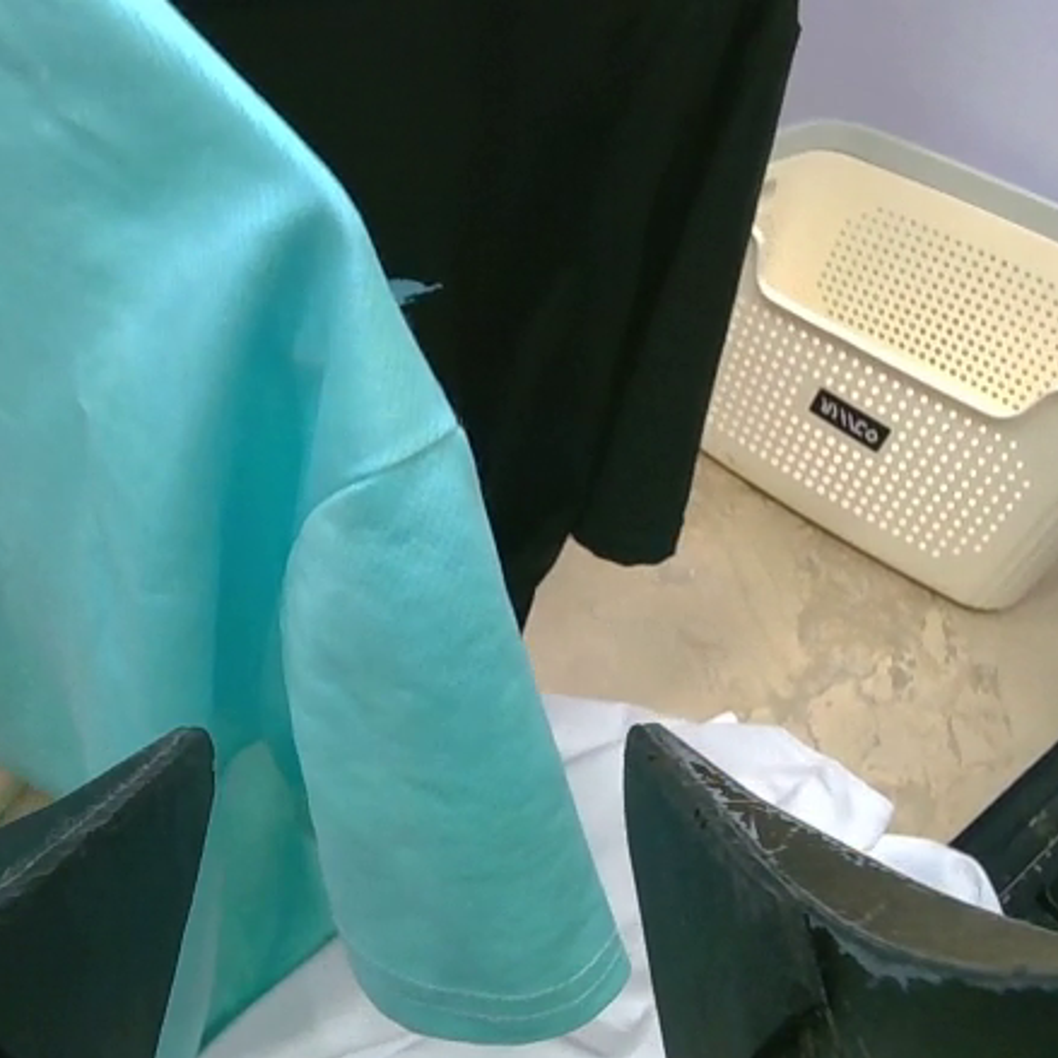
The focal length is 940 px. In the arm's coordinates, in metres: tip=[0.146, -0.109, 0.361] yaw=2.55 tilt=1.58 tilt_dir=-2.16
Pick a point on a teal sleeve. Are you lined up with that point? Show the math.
Teal sleeve: pixel (413, 726)
Where the gripper would land if lowered straight down: (387, 922)
Gap right in the picture ≈ 0.001 m
Gap up in the picture ≈ 0.016 m
Picture right, in the arm's axes = (cos(yaw), sin(yaw)) = (cos(2.55), sin(2.55)) = (-0.830, 0.558)
Picture up, in the arm's axes = (-sin(yaw), cos(yaw)) = (-0.558, -0.830)
Move = gap right · picture right + gap up · picture up = 0.001 · (-0.830, 0.558) + 0.016 · (-0.558, -0.830) = (-0.010, -0.013) m
Target = tip + move = (0.146, -0.109) + (-0.010, -0.013) = (0.136, -0.122) m
Distance to move = √((-0.010)² + (-0.013)²) = 0.016 m
Lined up (within 0.02 m)? 0.016 < 0.02, so yes
